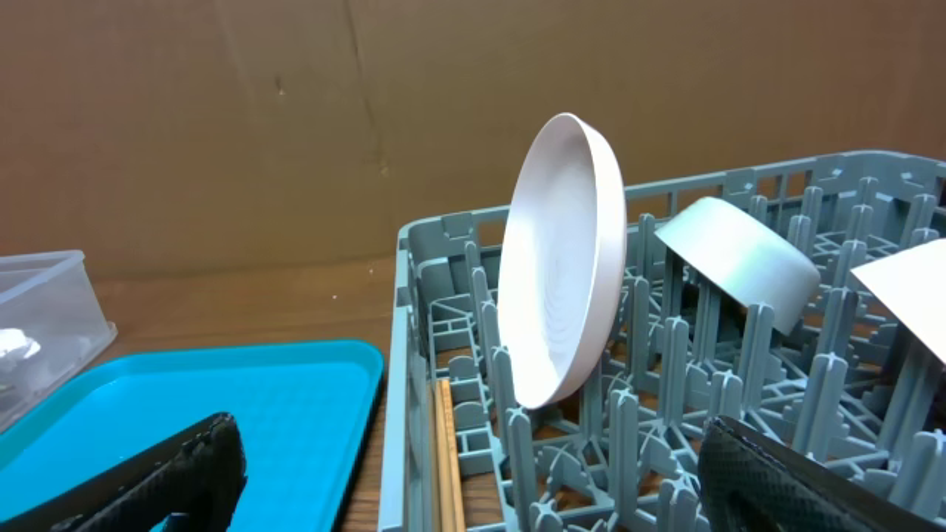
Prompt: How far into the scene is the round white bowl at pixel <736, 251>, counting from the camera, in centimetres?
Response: about 31 cm

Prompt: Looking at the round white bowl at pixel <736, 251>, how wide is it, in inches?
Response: about 2 in

